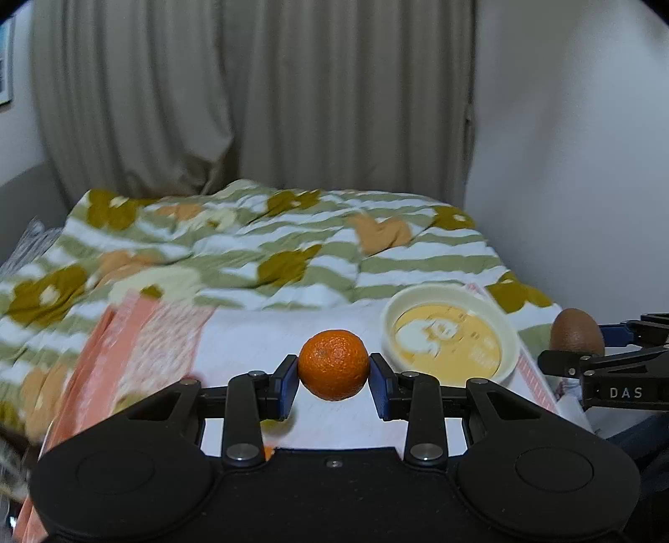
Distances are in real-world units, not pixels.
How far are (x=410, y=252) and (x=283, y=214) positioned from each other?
50.2cm

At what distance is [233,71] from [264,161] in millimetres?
467

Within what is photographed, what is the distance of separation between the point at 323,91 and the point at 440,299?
1157 millimetres

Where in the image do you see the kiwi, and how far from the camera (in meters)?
[577, 330], 0.178 meters

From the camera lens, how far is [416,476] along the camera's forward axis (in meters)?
0.055

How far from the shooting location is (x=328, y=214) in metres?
1.139

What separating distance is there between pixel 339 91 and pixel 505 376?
1.305 meters

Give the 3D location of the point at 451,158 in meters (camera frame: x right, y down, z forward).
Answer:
(0.567, -0.647, 1.349)

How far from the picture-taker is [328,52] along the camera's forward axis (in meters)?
1.060

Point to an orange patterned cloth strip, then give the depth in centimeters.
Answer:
[126, 347], 39.4 centimeters

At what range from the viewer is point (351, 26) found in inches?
37.74

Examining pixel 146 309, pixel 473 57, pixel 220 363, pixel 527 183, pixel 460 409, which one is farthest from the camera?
pixel 473 57

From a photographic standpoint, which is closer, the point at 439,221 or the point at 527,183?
the point at 527,183

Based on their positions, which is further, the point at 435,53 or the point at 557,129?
the point at 435,53

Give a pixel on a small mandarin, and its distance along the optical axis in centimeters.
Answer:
[333,364], 13.6 centimeters

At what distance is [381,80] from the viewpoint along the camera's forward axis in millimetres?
1144

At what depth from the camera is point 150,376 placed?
36.0 centimetres

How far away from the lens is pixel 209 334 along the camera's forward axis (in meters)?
0.428

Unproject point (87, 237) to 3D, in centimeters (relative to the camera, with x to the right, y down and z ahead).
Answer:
(-90.2, -19.9, 86.5)

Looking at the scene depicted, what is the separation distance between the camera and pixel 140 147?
3.611 ft
